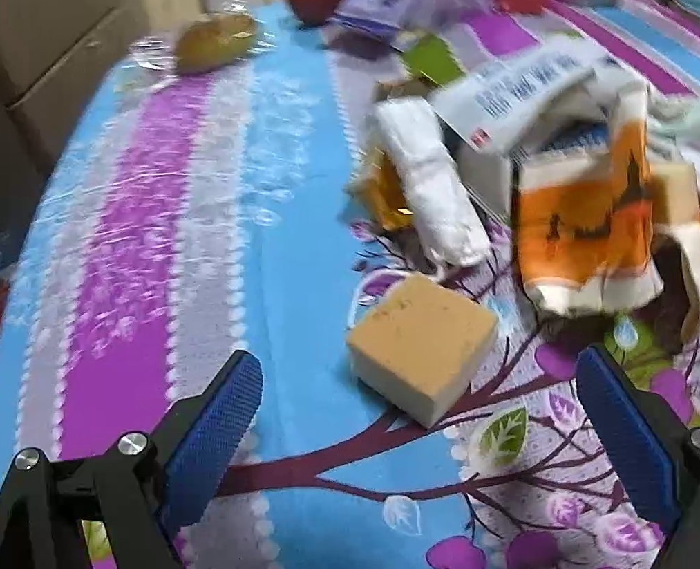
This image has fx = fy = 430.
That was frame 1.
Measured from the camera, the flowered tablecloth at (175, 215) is 24.8 centimeters away.
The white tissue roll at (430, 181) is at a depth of 17.7 centimeters.
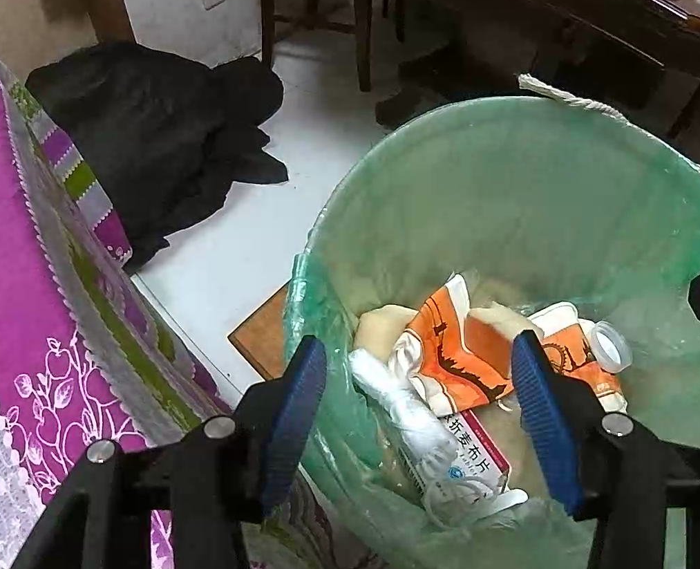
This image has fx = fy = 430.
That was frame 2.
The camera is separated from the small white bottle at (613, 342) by 26.5 centimeters.
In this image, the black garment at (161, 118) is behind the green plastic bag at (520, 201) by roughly 78.0 centimeters.
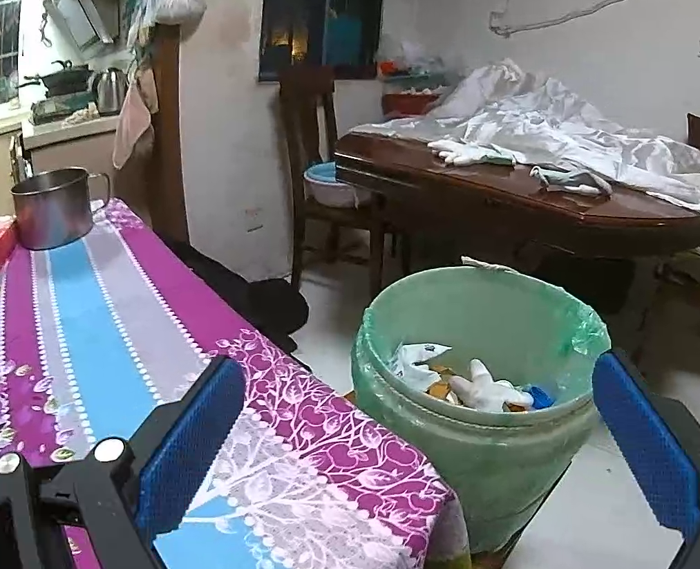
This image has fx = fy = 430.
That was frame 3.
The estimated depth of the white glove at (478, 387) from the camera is 40.4 centimeters.
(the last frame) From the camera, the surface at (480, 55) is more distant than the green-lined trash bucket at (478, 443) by 152.3 centimeters.
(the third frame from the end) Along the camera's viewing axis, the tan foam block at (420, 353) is 13.6 centimeters out.
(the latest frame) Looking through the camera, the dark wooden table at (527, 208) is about 68.7 centimeters away.
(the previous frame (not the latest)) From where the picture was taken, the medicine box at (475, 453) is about 23.6 centimeters away.
